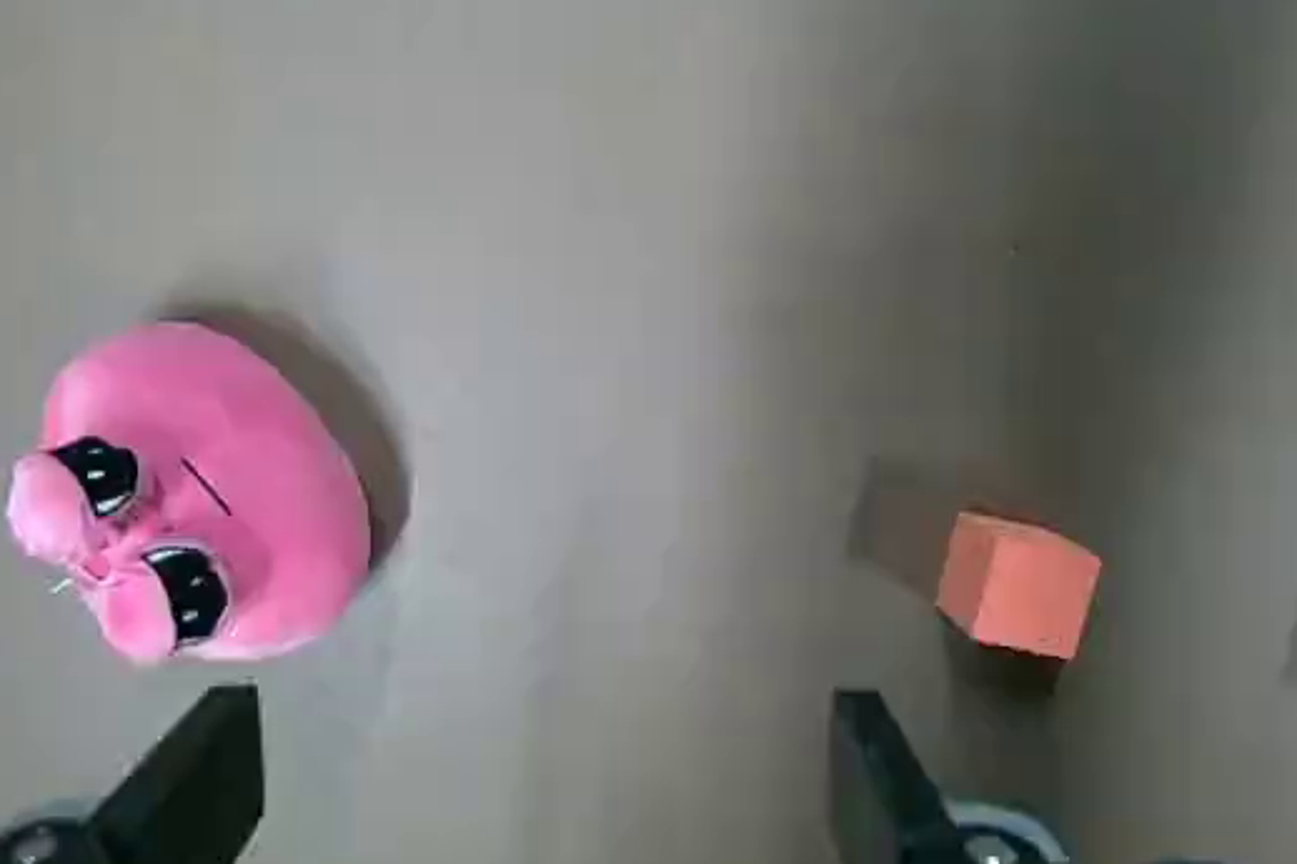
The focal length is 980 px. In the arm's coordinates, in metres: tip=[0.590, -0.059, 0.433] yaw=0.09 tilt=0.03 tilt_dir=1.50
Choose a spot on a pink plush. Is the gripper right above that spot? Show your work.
Pink plush: at (189, 489)
Spot straight below the gripper: (598, 403)
Gap right in the image ≈ -0.192 m
Gap up in the image ≈ -0.025 m
Image right, in the arm's axes = (cos(yaw), sin(yaw)) = (cos(0.09), sin(0.09)) = (0.996, 0.090)
Image up, in the arm's axes = (-sin(yaw), cos(yaw)) = (-0.090, 0.996)
Move = gap right × image right + gap up × image up = -0.192 × (0.996, 0.090) + (-0.025) × (-0.090, 0.996) = (-0.189, -0.042) m
Goal = tip + move = (0.590, -0.059) + (-0.189, -0.042) = (0.401, -0.101) m
Length of the move = √((-0.189)² + (-0.042)²) = 0.194 m
Lined up (within 0.02 m)? 0.194 ≥ 0.02, so no
